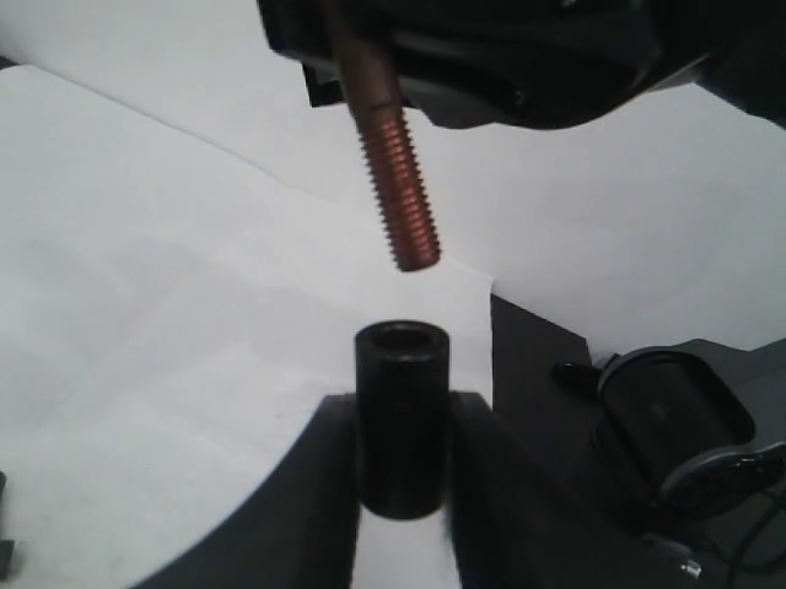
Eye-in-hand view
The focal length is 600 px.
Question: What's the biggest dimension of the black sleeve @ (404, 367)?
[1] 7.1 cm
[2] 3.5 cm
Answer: [2] 3.5 cm

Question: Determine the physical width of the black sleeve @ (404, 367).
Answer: 1.6 cm

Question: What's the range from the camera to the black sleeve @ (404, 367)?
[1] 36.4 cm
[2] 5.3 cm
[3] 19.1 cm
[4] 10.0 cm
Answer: [4] 10.0 cm

